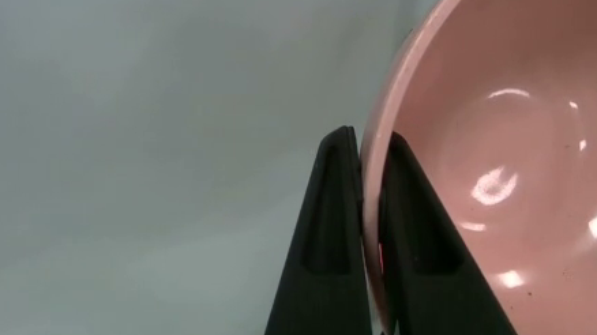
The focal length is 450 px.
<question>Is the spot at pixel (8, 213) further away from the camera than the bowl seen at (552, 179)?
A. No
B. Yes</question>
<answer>B</answer>
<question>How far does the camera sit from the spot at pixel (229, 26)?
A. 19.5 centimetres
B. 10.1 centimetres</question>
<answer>A</answer>
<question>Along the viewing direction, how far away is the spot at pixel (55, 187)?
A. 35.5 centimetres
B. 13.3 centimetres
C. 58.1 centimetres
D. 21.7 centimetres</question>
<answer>D</answer>
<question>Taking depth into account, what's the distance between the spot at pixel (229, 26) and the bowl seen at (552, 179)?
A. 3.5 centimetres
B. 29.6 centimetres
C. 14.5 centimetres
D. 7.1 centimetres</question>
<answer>C</answer>
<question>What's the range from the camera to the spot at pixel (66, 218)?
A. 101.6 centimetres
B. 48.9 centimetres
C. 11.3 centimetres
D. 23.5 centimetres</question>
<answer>D</answer>
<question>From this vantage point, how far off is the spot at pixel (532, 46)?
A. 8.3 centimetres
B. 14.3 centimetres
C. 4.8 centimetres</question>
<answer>B</answer>
